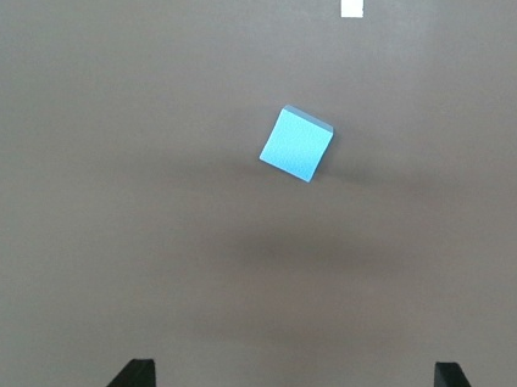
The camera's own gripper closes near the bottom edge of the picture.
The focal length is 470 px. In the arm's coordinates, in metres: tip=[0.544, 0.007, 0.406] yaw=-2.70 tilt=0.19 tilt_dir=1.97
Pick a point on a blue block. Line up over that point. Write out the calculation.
Blue block: pixel (300, 138)
Spot straight below the gripper: (319, 157)
Offset right in the picture ≈ -0.020 m
Offset up in the picture ≈ 0.021 m
Picture right, in the arm's axes = (cos(yaw), sin(yaw)) = (cos(-2.70), sin(-2.70)) = (-0.904, -0.427)
Picture up, in the arm's axes = (-sin(yaw), cos(yaw)) = (0.427, -0.904)
Move = offset right × picture right + offset up × picture up = -0.020 × (-0.904, -0.427) + 0.021 × (0.427, -0.904) = (0.027, -0.010) m
New position = tip + move = (0.544, 0.007) + (0.027, -0.010) = (0.571, -0.003) m
Distance to move = √(0.027² + (-0.010)²) = 0.029 m
Lined up before moving (within 0.02 m)? 0.029 ≥ 0.02, so no
